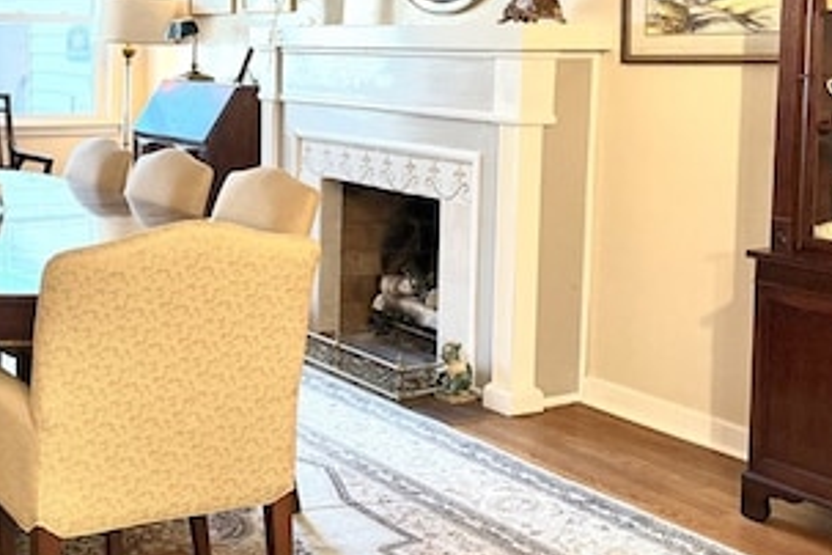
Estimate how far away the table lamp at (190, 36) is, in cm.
692.0
